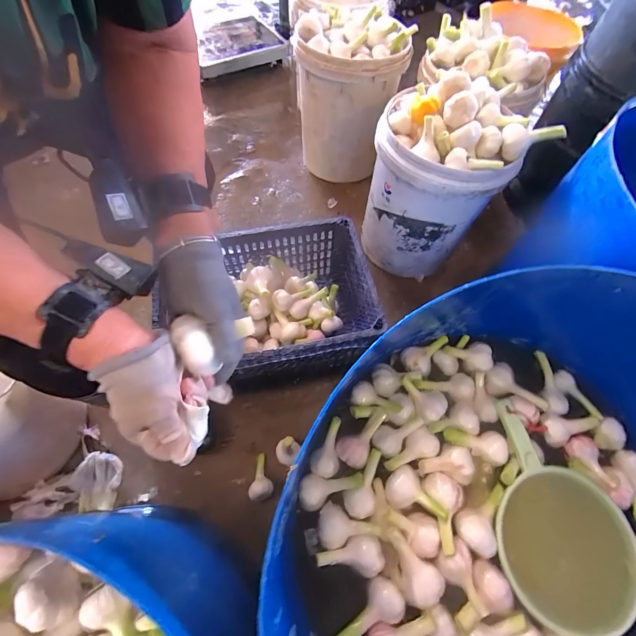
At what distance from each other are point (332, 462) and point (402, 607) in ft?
0.66

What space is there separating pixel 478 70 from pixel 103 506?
4.347ft

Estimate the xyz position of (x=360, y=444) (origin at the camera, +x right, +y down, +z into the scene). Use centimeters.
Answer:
(6.7, 20.0, 52.7)

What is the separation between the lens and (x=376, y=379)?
57.9 centimetres

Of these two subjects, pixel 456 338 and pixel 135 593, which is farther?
pixel 456 338

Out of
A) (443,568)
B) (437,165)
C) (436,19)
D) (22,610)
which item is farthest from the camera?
(436,19)

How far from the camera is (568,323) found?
69.5cm

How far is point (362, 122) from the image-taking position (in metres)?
0.98

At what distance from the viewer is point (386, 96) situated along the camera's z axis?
923mm

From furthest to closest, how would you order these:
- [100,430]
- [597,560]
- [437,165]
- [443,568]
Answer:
[100,430] > [437,165] > [597,560] > [443,568]

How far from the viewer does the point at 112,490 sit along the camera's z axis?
69.4cm

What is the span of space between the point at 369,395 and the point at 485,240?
0.80 m

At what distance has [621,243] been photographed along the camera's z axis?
51.0 centimetres

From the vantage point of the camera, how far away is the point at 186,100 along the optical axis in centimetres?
31.3

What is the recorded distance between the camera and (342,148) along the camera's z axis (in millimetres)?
1055

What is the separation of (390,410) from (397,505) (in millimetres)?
138

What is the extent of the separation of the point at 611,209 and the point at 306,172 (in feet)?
3.04

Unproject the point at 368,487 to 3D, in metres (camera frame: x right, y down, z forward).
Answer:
(0.077, 0.254, 0.500)

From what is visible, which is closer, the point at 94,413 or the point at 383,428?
the point at 383,428

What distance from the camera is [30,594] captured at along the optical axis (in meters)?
0.33

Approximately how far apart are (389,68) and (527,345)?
0.75 m

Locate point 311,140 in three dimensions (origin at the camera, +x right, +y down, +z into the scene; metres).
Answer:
(-0.020, -0.578, 1.089)

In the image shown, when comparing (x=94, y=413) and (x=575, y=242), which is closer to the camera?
(x=575, y=242)
